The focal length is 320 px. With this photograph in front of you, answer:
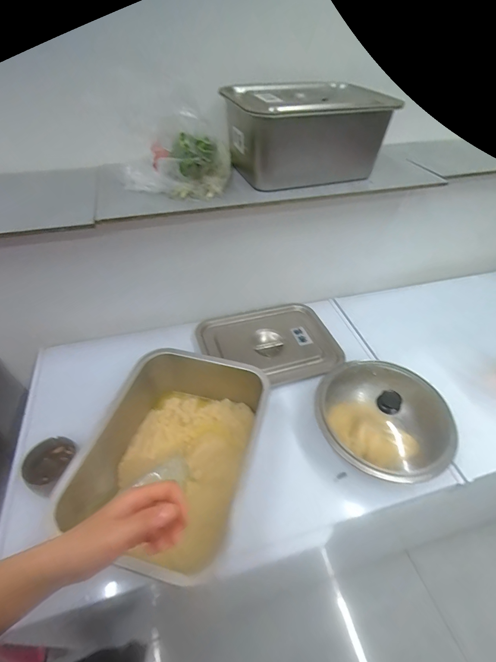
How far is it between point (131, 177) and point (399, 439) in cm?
78.1

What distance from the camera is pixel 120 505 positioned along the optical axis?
0.307 m

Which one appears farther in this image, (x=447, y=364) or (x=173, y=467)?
(x=447, y=364)

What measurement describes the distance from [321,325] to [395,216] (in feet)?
1.288

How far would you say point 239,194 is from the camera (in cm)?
68.7

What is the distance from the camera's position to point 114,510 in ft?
0.999

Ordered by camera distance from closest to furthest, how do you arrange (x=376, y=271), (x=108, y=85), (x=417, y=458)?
(x=108, y=85) → (x=417, y=458) → (x=376, y=271)

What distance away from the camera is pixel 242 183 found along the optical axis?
2.410ft

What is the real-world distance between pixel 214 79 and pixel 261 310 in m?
0.594

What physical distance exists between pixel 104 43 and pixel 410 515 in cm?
155.6

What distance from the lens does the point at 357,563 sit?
1220mm

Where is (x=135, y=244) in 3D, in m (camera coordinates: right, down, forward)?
(-0.261, -0.200, 0.752)

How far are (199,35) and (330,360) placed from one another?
2.558 ft

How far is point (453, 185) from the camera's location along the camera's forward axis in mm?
921

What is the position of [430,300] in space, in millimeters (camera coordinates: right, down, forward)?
(613, -102, 1086)

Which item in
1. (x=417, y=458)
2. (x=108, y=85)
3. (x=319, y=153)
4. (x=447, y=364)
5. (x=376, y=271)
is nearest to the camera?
(x=108, y=85)

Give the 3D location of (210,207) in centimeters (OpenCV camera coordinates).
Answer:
(-7.6, -25.1, 65.8)

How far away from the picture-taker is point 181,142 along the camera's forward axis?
599 mm

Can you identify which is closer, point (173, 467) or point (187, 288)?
point (173, 467)

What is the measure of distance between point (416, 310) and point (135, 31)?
100.2 cm

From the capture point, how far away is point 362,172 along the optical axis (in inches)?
30.66

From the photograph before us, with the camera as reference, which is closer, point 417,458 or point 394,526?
point 417,458

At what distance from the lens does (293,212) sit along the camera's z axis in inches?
33.97
